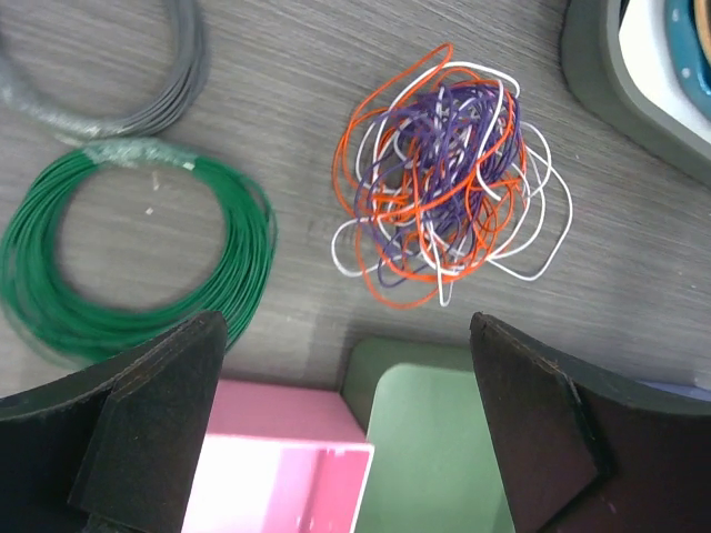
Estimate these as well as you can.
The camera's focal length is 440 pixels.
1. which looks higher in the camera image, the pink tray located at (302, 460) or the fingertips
The fingertips.
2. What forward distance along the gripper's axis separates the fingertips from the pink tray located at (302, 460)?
0.7 centimetres.
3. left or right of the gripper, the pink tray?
Left.
